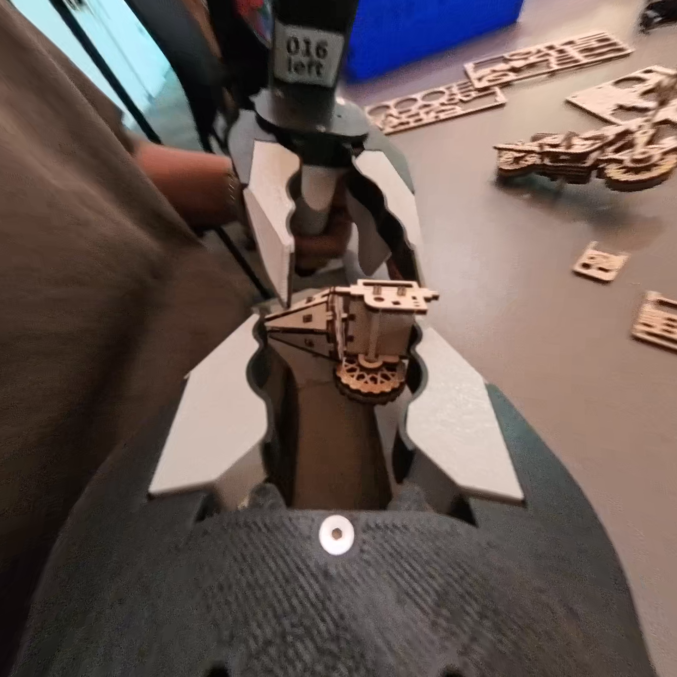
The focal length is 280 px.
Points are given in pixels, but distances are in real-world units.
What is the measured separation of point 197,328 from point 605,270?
0.289m

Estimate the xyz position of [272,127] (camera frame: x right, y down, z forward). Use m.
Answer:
(-0.038, -0.122, 0.163)

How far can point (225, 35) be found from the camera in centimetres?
81.1

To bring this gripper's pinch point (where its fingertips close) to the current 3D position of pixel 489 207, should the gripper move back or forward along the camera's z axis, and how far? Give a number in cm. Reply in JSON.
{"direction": "forward", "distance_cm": 10.0}

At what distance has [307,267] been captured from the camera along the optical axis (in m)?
0.243

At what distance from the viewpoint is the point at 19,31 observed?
16.0 cm

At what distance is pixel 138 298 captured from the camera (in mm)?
180

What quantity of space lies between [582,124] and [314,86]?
10.93 inches

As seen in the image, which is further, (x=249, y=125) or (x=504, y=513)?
(x=249, y=125)

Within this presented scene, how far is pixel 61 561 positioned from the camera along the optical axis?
5.0 centimetres

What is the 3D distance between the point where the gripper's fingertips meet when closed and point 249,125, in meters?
0.120

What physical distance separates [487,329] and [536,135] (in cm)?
20.1

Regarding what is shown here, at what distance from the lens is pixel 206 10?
788mm

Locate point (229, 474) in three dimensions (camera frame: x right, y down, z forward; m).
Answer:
(-0.024, 0.030, 0.064)

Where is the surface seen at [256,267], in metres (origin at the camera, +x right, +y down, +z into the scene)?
(-0.409, -0.353, 1.411)

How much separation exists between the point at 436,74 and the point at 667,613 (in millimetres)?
592

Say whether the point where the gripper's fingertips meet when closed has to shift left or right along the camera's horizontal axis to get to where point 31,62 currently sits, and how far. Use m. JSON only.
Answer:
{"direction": "left", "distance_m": 0.175}

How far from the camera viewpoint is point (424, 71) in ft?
1.440

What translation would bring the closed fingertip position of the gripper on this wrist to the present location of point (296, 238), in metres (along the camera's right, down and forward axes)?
(-0.033, -0.062, 0.065)

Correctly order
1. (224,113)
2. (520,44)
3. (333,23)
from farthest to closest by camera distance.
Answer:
(224,113), (520,44), (333,23)

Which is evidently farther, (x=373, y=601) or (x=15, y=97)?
(x=15, y=97)

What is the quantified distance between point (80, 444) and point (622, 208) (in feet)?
1.231

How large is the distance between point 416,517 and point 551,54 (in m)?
0.566

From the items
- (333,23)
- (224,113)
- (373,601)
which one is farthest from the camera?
(224,113)

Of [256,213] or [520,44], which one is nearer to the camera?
[256,213]

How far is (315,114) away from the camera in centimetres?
17.6

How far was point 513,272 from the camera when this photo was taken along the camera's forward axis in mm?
210
